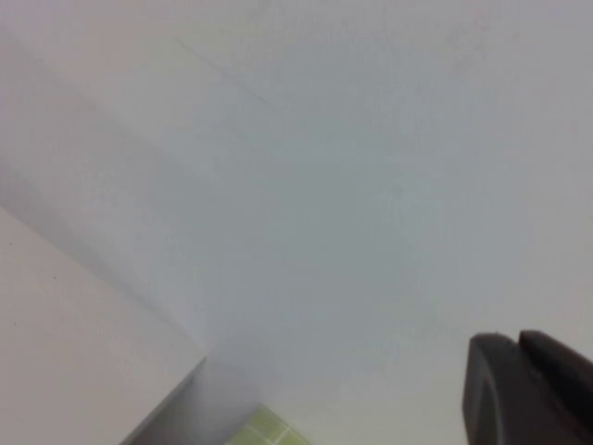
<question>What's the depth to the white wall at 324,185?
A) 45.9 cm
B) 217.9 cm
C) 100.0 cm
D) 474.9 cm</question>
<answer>A</answer>
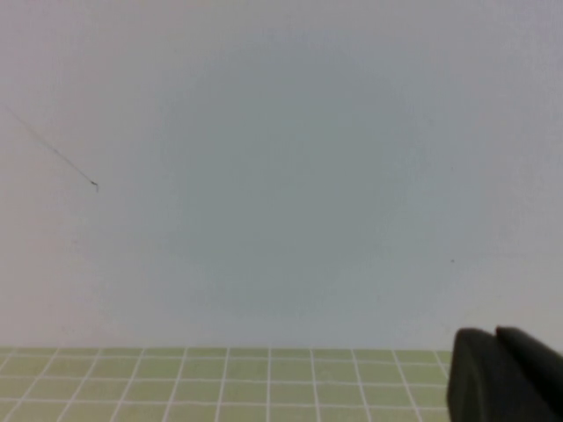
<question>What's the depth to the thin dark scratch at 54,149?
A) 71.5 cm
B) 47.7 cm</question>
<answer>B</answer>
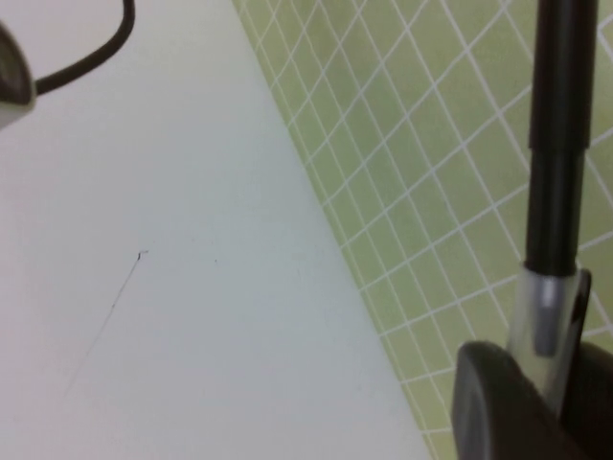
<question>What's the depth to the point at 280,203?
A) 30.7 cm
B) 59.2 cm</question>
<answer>B</answer>
